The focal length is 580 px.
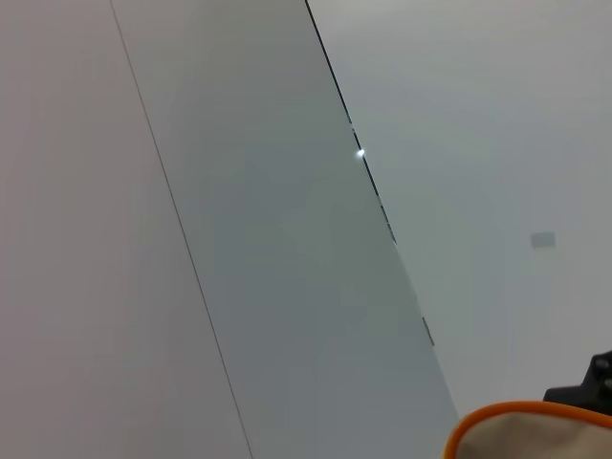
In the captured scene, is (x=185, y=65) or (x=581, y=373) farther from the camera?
(x=581, y=373)

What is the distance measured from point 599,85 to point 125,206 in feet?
2.085

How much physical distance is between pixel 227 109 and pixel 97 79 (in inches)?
6.87

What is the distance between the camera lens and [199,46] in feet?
2.333

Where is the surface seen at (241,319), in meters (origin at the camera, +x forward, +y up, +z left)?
(0.616, -0.093, 0.062)

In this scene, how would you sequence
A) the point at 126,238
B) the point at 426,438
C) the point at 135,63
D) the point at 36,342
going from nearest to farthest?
the point at 36,342, the point at 126,238, the point at 135,63, the point at 426,438

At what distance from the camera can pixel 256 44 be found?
802mm

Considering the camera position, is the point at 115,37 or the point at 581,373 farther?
the point at 581,373

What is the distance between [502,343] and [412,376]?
0.144 metres

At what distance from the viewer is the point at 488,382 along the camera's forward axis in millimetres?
860

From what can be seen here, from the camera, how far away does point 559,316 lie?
32.39 inches

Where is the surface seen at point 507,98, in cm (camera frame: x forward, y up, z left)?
(83.7, 19.2, -29.6)

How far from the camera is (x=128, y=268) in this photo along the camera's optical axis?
1.746ft

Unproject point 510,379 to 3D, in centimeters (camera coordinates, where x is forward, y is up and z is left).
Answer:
(84.9, -21.2, -30.4)

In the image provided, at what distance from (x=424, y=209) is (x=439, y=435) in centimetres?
32.6

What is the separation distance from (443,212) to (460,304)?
14.0cm

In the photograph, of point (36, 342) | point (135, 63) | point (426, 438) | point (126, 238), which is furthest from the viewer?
point (426, 438)

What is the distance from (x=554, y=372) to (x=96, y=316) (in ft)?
2.093

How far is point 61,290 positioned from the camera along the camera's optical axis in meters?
0.477

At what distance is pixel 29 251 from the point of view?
469mm

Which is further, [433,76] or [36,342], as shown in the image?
[433,76]

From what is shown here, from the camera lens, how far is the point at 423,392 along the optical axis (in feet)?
2.719

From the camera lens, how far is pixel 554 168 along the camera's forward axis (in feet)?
2.685
